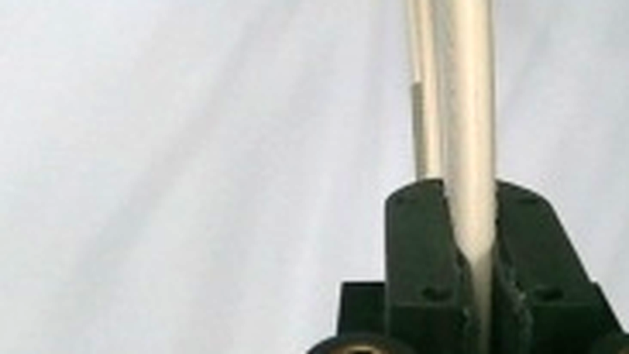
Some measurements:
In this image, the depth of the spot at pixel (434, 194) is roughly 113 millimeters.
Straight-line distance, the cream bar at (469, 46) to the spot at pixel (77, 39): 257 millimeters.
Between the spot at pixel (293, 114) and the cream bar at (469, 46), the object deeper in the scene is the spot at pixel (293, 114).
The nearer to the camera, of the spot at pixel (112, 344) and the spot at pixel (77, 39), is the spot at pixel (112, 344).
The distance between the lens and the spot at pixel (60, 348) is 247 millimeters.
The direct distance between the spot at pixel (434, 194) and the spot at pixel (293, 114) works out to 173 millimeters.
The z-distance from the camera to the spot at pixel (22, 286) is 261 millimeters.
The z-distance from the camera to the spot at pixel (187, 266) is 256 millimeters.
